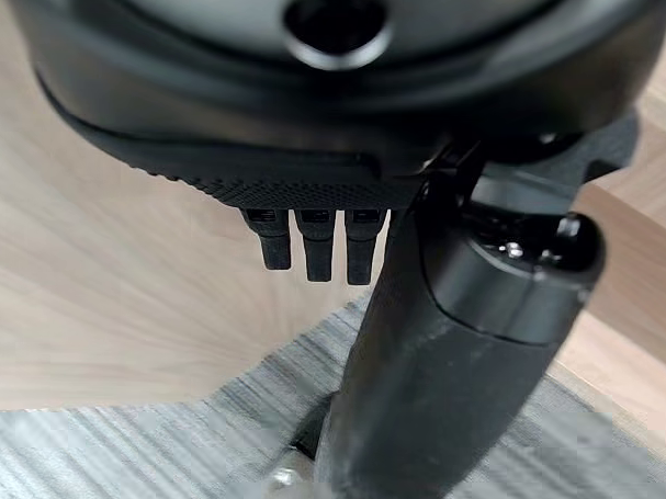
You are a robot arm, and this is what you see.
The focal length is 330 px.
Q1. Along the viewing direction, how far away is pixel (75, 443) (cm)? Reply in plain English.
A1. Depth: 56.4 centimetres.

Q2. Along the viewing direction, how far away is pixel (31, 279) (cm)? Reply in plain English.
A2. Depth: 15.2 centimetres.

Q3. Along the viewing direction, how far away is pixel (620, 371) (cm)? Reply in plain English.
A3. Depth: 45.0 centimetres.

Q4. Along the viewing direction, how far away is pixel (18, 204) (cm)? Reply in plain English.
A4. Depth: 12.0 centimetres.

